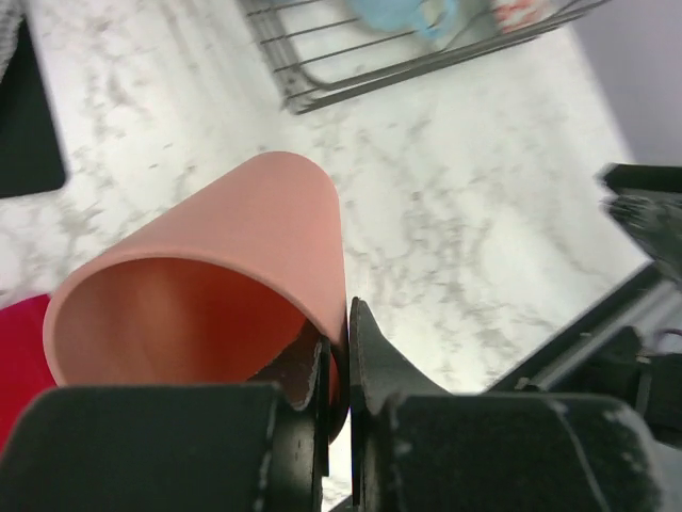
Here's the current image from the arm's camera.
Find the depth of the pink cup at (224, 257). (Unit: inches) 3.8 in
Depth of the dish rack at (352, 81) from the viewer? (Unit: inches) 17.7 in
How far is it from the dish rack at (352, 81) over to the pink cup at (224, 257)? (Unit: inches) 15.8 in
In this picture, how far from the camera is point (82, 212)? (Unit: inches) 13.7 in
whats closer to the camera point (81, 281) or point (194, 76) Point (81, 281)
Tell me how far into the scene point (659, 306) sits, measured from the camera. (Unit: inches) 22.7 in
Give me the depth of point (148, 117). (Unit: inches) 14.8 in
